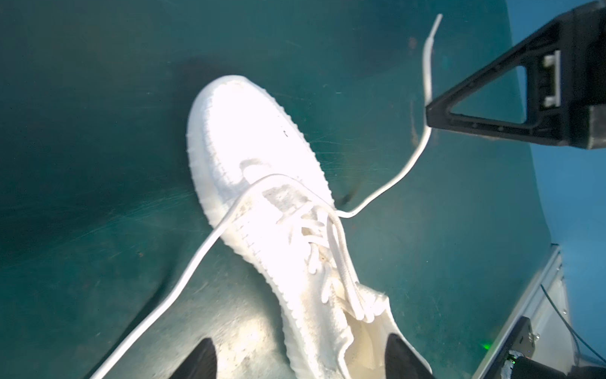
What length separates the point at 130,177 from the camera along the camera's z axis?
0.503ft

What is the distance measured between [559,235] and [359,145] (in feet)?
1.791

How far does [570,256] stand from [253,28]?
27.81 inches

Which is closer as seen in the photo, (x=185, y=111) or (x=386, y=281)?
(x=185, y=111)

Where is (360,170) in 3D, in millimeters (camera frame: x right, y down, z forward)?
(57, -16, 256)

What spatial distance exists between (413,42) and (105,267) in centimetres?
36.1

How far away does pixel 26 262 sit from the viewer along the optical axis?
128 mm

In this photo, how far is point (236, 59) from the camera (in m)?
0.192

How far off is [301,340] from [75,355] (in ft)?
0.432

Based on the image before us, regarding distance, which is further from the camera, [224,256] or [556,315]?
[556,315]

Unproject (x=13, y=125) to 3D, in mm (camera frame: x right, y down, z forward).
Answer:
(-149, -31, 128)

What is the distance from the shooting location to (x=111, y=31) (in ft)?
0.499

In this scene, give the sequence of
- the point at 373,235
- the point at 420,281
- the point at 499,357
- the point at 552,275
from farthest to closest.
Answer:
the point at 552,275 → the point at 499,357 → the point at 420,281 → the point at 373,235

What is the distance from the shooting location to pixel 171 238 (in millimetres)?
164

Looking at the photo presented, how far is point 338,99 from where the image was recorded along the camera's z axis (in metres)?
0.244

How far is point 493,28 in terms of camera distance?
42.1cm

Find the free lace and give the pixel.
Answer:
(177, 288)

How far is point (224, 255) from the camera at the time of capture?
0.181 m
